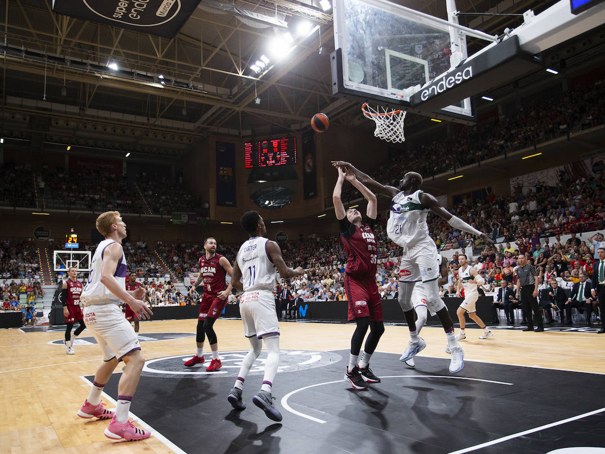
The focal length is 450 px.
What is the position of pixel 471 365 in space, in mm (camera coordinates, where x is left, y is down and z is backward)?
(-2288, 1873, -6052)

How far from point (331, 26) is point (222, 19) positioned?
507cm

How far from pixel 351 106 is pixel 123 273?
83.9ft

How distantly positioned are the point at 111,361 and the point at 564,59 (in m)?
23.7

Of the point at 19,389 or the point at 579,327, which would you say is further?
the point at 579,327

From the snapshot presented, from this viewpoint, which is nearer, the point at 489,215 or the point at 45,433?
the point at 45,433

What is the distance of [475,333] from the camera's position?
35.5ft

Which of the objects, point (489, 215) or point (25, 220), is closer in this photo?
point (489, 215)

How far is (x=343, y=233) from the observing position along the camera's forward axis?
5320 millimetres

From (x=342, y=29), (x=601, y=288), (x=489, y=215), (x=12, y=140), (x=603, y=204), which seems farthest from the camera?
(x=12, y=140)

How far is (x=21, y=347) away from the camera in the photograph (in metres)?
11.5

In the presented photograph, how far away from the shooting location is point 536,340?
8810 mm

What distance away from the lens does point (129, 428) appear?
358 centimetres

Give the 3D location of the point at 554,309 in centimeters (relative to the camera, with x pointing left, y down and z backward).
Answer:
(-729, 239, -1291)

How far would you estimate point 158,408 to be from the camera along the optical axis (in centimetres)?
448

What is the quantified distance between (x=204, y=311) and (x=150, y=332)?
30.9 feet

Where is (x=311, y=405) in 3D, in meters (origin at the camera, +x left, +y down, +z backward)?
(-0.09, 1.73, -4.36)

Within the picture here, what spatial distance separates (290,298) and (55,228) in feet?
68.9

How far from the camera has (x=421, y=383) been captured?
5.09 meters

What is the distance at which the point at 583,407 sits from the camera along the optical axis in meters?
3.72

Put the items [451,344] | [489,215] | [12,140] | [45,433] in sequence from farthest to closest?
1. [12,140]
2. [489,215]
3. [451,344]
4. [45,433]

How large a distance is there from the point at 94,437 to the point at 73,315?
22.2ft

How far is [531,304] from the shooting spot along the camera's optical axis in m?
10.9
